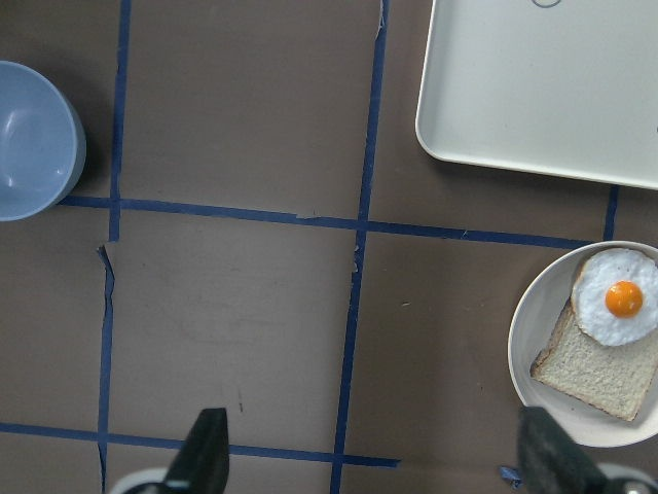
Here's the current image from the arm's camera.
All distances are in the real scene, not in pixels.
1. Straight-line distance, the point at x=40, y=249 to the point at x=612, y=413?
Roughly 22.8 in.
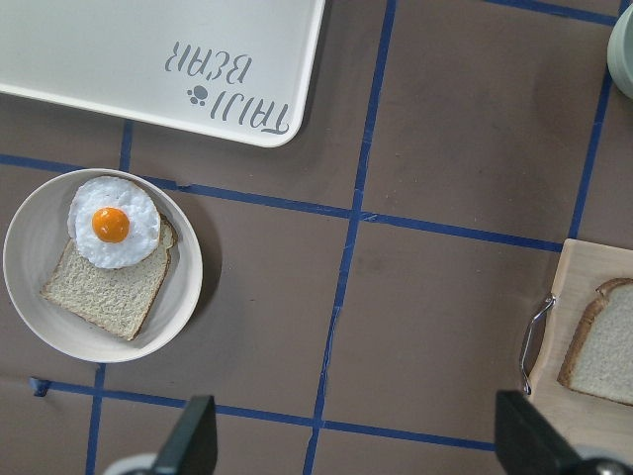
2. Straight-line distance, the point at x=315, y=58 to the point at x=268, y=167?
Roughly 4.7 in.
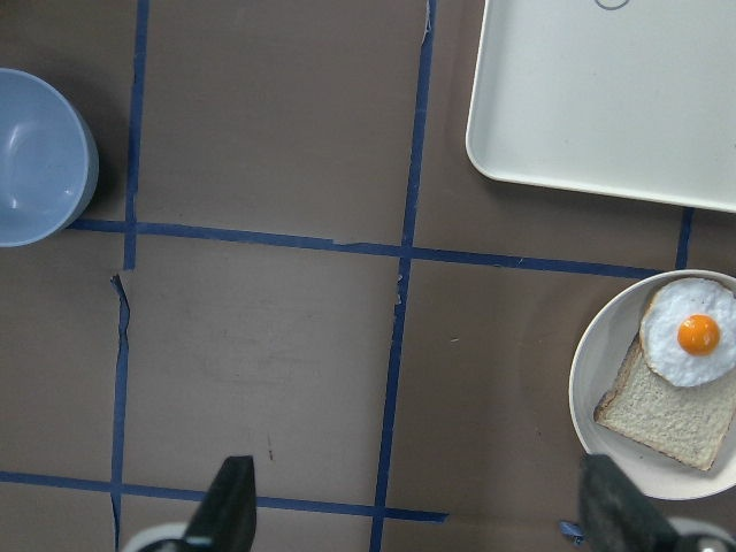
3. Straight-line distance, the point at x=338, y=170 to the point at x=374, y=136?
Roughly 1.7 in.
